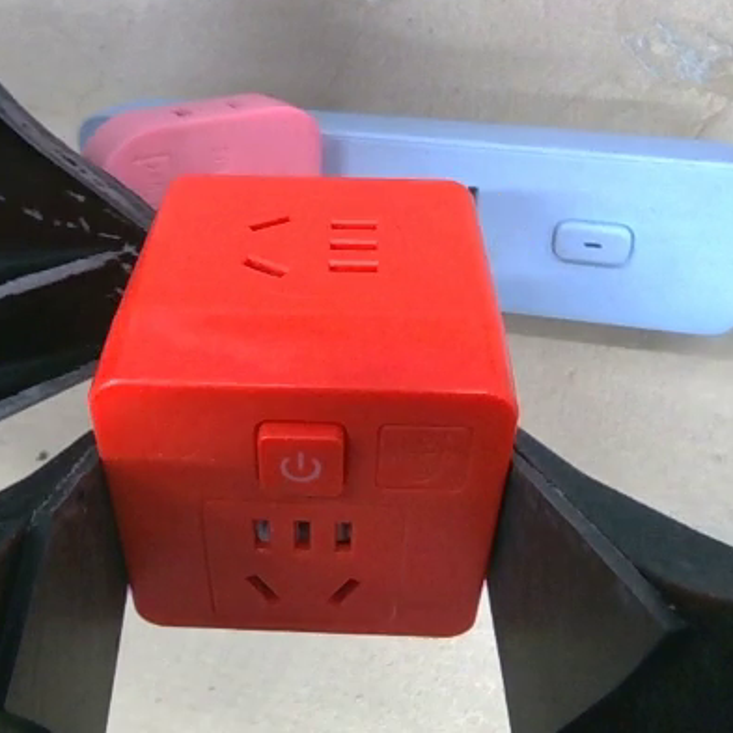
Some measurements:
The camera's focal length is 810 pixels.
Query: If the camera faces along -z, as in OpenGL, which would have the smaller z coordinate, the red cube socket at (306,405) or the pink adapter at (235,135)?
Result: The pink adapter
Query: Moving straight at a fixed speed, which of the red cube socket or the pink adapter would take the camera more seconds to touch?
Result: The pink adapter
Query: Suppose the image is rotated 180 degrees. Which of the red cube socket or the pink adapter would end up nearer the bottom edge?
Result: The pink adapter
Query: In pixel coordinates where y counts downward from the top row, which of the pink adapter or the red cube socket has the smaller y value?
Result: The pink adapter
